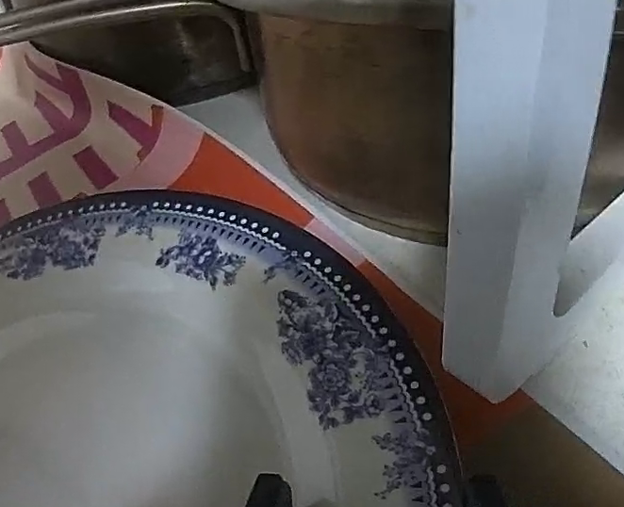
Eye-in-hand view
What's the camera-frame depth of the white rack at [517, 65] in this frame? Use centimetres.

Roughly 5.8 centimetres

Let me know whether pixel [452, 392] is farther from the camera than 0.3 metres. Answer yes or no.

No

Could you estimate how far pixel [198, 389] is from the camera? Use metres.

Roughly 0.145 metres

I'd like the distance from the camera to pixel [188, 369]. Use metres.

Roughly 0.150 metres

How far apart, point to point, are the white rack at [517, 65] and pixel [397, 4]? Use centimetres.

Roughly 6.6 centimetres

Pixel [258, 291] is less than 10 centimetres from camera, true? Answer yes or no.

No

